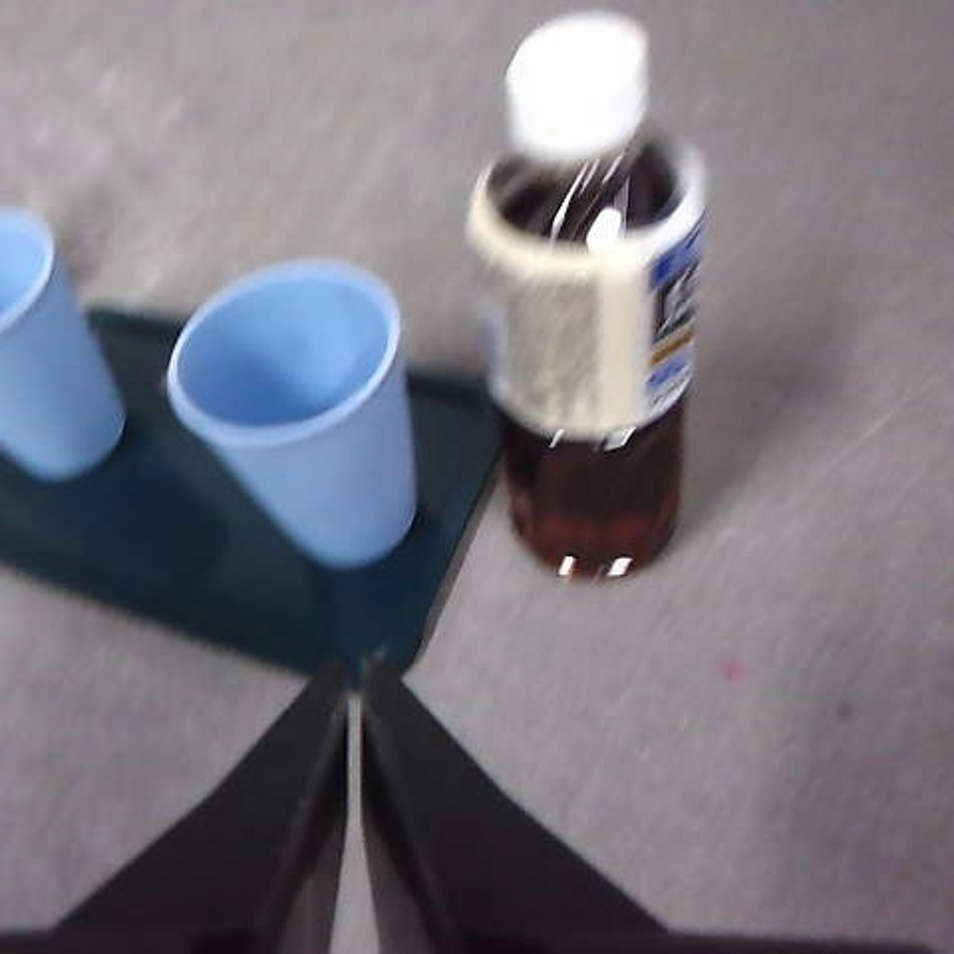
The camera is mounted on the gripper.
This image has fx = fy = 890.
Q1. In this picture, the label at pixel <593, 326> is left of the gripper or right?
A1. right

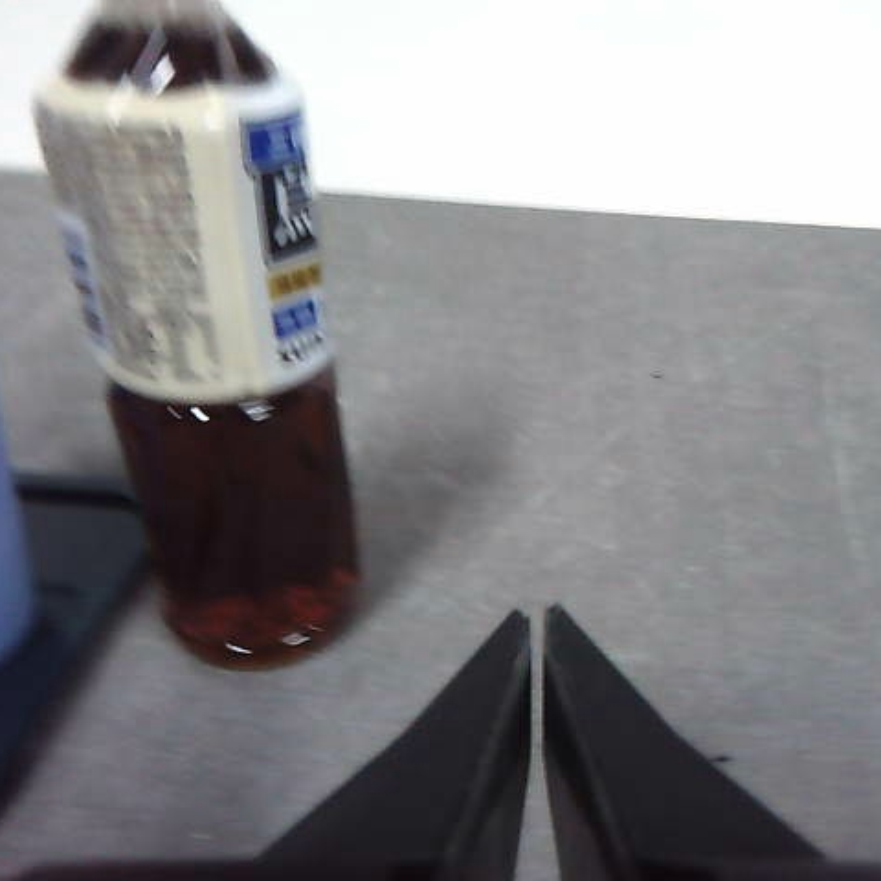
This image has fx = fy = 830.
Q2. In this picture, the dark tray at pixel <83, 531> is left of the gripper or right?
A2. left

